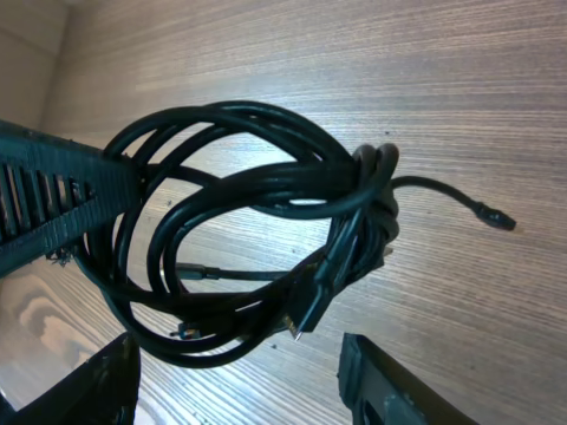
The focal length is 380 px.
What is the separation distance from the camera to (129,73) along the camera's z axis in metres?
0.602

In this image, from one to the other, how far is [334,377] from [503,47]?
0.309 metres

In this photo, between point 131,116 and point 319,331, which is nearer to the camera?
point 319,331

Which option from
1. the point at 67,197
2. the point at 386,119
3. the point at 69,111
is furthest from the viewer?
the point at 69,111

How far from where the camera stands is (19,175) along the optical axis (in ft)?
0.376

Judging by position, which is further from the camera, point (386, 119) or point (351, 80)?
point (351, 80)

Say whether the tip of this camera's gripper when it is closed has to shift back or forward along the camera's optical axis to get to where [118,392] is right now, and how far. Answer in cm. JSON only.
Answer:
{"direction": "back", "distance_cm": 1.7}

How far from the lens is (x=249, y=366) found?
1.303 feet

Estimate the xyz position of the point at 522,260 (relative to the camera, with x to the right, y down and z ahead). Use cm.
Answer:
(17.1, 3.5, 29.3)

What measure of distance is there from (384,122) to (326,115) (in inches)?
2.41

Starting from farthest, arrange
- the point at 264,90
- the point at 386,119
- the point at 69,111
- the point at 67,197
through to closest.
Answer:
the point at 69,111, the point at 264,90, the point at 386,119, the point at 67,197

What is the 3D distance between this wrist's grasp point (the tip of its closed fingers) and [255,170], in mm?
65

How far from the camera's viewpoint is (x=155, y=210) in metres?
0.513

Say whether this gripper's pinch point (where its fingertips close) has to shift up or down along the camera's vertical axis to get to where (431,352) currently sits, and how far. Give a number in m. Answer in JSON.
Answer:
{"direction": "down", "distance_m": 0.076}

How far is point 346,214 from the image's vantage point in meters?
0.133

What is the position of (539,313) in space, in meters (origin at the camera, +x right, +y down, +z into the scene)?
(0.177, 0.070, 0.283)

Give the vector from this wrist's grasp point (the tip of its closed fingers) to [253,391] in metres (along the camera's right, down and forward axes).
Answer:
(-0.022, 0.149, 0.297)

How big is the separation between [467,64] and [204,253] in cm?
32.5

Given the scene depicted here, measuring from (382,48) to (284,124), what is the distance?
0.933ft

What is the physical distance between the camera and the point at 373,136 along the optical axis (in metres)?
0.367

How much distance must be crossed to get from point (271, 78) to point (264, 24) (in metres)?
0.076

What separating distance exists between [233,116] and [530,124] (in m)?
0.266

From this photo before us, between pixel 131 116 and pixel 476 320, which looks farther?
pixel 131 116

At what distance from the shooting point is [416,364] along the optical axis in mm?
318

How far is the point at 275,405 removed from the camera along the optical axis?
37.5cm

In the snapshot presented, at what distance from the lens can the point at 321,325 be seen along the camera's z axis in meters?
0.364

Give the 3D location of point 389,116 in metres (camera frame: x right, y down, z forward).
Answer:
(0.096, -0.088, 0.361)
